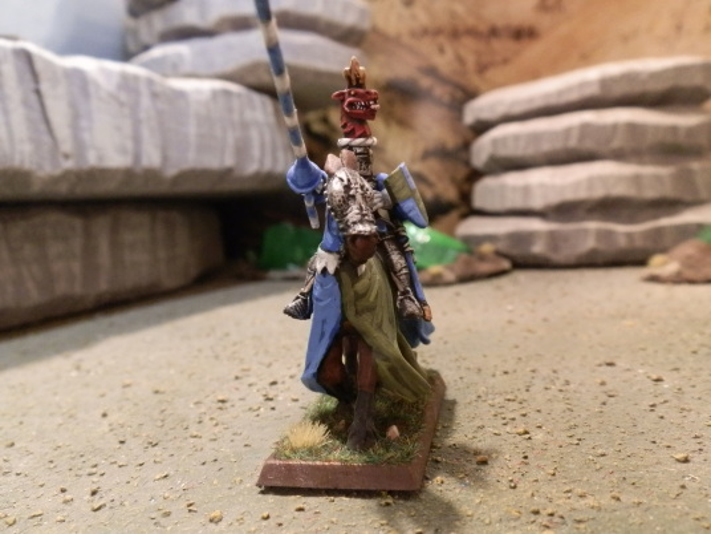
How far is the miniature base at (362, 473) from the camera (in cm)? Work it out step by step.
Endpoints: (256, 484), (445, 383)
True span ≈ 4.1 cm
Span in pixels = √((445 - 256)² + (484 - 383)²) = 214 px
Focal length ≈ 570 px
Distance from the camera = focal length × true span / span in pixels = 570 × 4.1 / 214 = 10.9 cm
